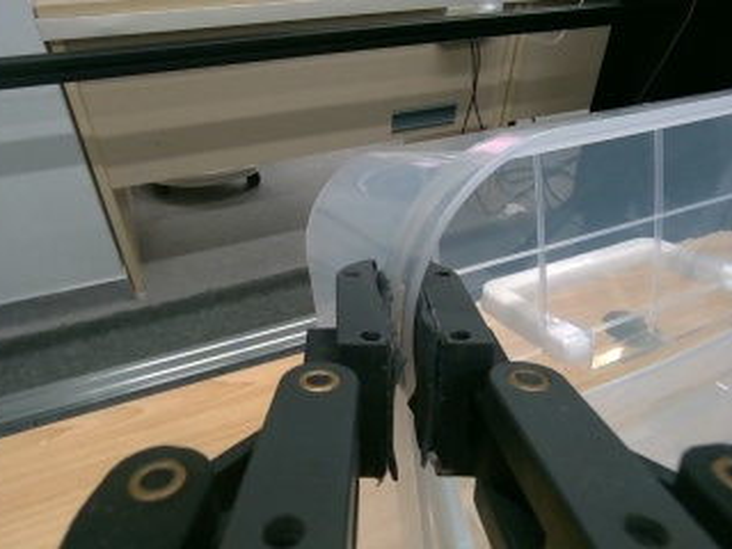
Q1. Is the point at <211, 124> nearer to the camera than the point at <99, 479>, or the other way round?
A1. point at <99, 479>

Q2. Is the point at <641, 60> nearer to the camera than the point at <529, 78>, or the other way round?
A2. point at <641, 60>

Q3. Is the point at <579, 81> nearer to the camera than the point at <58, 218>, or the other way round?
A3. point at <58, 218>

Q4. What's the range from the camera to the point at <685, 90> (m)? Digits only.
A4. 1.21

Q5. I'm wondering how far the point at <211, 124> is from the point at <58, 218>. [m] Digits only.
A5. 0.43

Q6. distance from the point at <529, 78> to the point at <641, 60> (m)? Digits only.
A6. 0.33

